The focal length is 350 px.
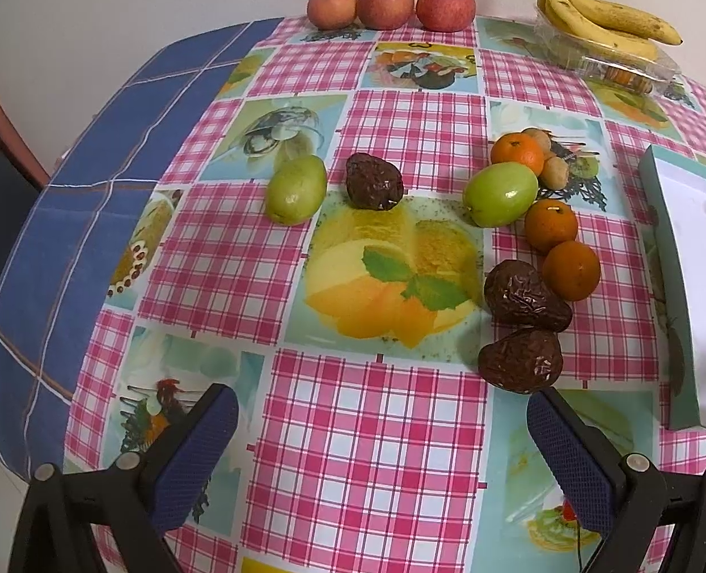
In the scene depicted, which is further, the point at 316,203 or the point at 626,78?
the point at 626,78

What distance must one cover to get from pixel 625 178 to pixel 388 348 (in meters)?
0.25

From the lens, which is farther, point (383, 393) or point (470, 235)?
point (470, 235)

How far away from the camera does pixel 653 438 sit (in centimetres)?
13.8

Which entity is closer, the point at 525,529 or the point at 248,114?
the point at 525,529

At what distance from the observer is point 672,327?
0.15m

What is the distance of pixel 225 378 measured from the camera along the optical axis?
0.648 ft

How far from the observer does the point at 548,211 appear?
18.5 cm

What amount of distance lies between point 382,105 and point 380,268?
0.552 feet

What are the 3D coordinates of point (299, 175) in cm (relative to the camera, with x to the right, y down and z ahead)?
(-3.5, -7.1, 21.4)

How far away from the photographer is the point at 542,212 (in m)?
0.19

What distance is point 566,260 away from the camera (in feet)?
0.55

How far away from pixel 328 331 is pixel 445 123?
0.20 meters

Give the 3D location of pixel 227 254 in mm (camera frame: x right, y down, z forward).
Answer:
(-90, -22, 237)

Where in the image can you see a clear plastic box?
(589,62)

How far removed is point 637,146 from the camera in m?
0.23

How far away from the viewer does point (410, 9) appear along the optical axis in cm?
34.0

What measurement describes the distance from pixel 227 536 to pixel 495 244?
0.807ft
